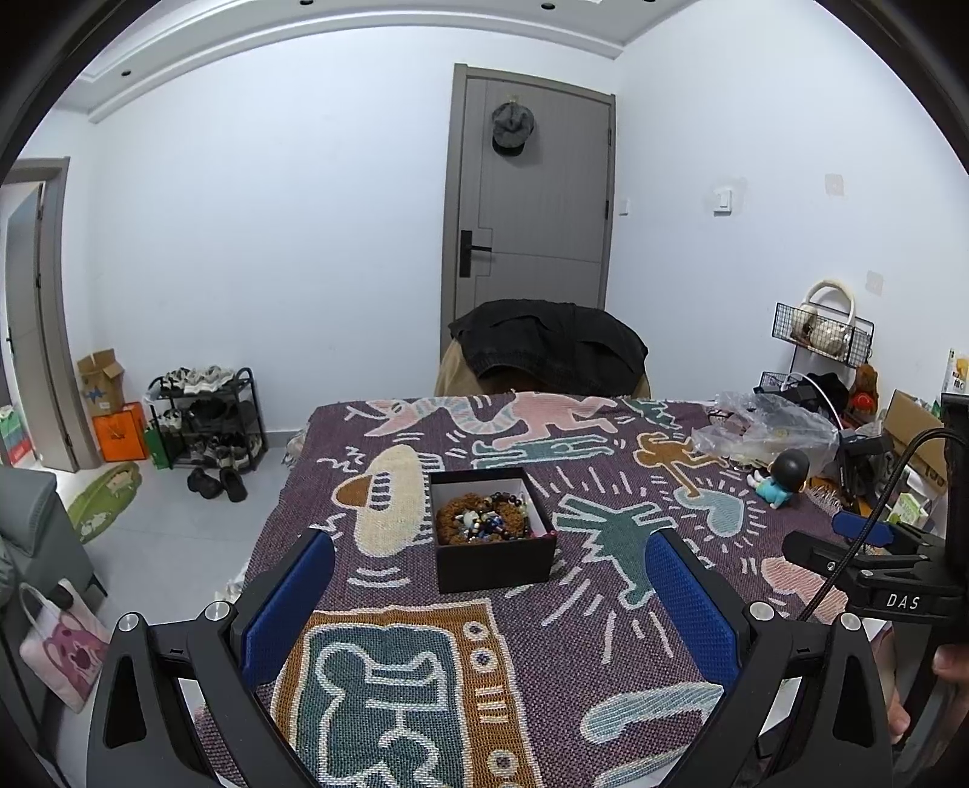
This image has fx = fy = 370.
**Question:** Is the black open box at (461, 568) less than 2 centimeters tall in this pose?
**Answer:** No

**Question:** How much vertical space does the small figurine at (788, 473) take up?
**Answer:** 8.2 centimeters

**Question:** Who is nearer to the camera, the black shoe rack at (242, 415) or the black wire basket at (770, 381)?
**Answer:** The black wire basket

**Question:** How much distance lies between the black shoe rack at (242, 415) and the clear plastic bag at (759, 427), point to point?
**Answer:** 199.2 centimeters

